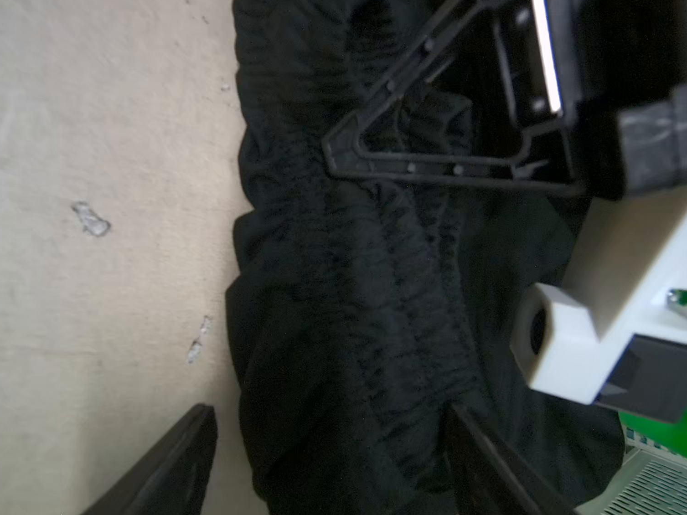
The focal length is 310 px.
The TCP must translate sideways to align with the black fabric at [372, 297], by 1.2 cm to the right.
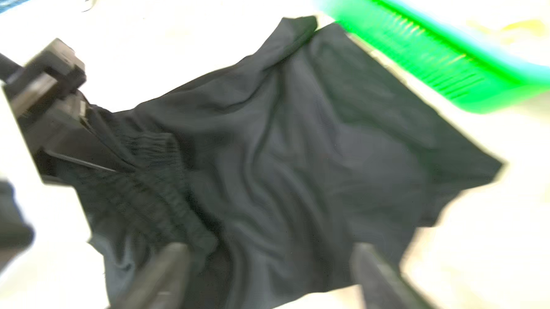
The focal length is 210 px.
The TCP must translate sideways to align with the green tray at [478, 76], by 19.7 cm to the right.
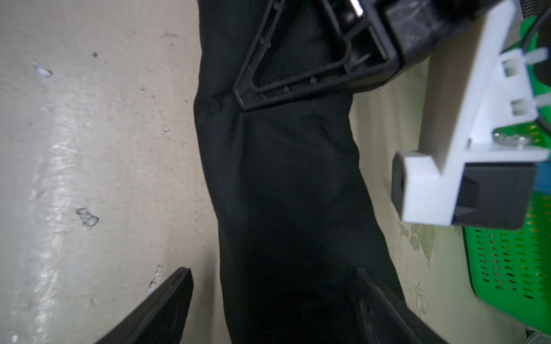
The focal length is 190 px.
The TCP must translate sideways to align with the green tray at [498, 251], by 27.9 cm to the right.
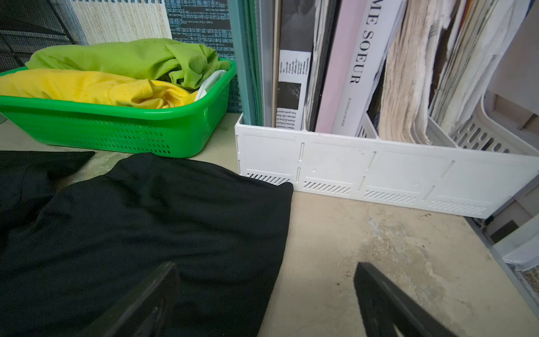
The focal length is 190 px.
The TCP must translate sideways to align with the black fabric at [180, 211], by 11.1 cm to the left.
